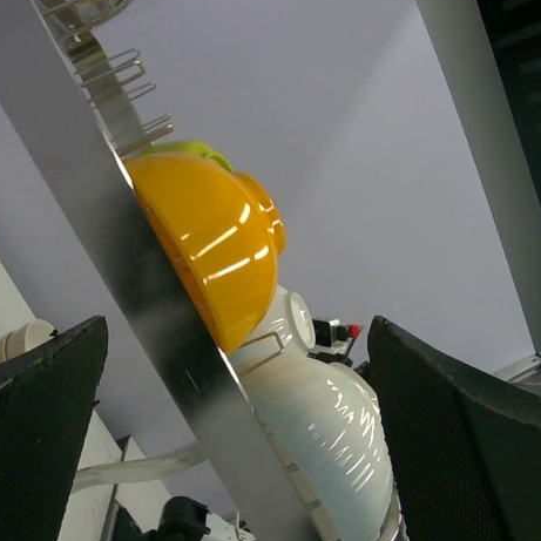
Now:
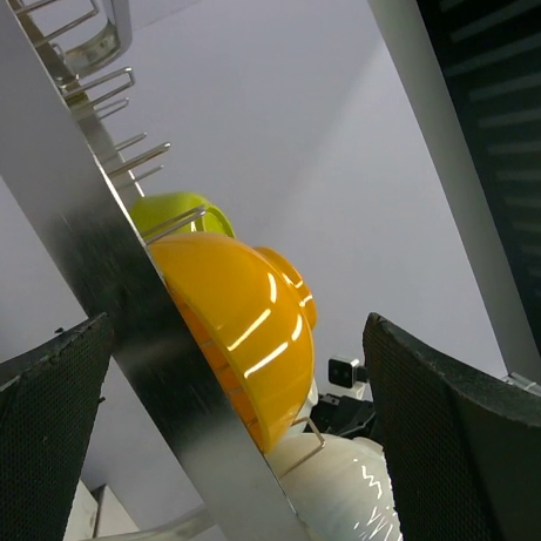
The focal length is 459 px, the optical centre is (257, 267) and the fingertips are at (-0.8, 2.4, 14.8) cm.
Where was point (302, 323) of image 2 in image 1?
[269, 248]
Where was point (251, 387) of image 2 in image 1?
[210, 293]
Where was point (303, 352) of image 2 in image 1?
[265, 271]
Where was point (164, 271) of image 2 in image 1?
[138, 182]
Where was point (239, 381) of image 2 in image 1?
[200, 288]
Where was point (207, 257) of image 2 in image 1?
[183, 175]
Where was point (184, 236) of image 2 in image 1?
[166, 154]
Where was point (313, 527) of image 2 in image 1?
[272, 427]
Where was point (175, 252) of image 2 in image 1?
[153, 167]
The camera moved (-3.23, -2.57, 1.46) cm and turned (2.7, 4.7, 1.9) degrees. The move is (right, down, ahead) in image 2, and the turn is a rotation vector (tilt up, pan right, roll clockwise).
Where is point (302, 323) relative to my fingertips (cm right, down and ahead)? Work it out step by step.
Same point in image 1: (269, 248)
Lens distortion: small
With the camera's turn undone = (269, 248) rotated by (-2.7, -4.7, -1.9) degrees = (231, 270)
Parallax in x = 231 - 302 = -71 px
Pixels from centre = 231 - 257 = -26 px
Depth = (focal length * move right - pixels from centre * move ahead) / parallax = (459 * (-3.23) - (-26) * 1.46) / (-71) = (-1482.57 - (-37.96)) / (-71) = -1444.61 / (-71) = 20.3 cm
Right of the camera = (x - centre x) * depth / focal length = (302 - 257) * 20.3 / 459 = 2.0 cm
Down from the camera = (y - centre y) * depth / focal length = (323 - 267) * 20.3 / 459 = 2.5 cm
From the fingertips = (right, down, depth) - fingertips = (2.0, 2.5, 20.3) - (-0.8, 2.4, 14.8) = (2.8, 0.1, 5.5) cm
Between the fingers? no
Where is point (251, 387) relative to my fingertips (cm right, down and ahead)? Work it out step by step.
Same point in image 1: (210, 293)
Lens distortion: small
With the camera's turn undone = (210, 293) rotated by (-2.7, -4.7, -1.9) degrees = (173, 317)
Parallax in x = 173 - 251 = -78 px
Pixels from centre = 173 - 257 = -84 px
Depth = (focal length * move right - pixels from centre * move ahead) / parallax = (459 * (-3.23) - (-84) * 1.46) / (-78) = (-1482.57 - (-122.64)) / (-78) = -1359.93 / (-78) = 17.4 cm
Right of the camera = (x - centre x) * depth / focal length = (251 - 257) * 17.4 / 459 = -0.2 cm
Down from the camera = (y - centre y) * depth / focal length = (387 - 267) * 17.4 / 459 = 4.5 cm
From the fingertips = (right, down, depth) - fingertips = (-0.2, 4.5, 17.4) - (-0.8, 2.4, 14.8) = (0.6, 2.1, 2.6) cm
Between the fingers? no
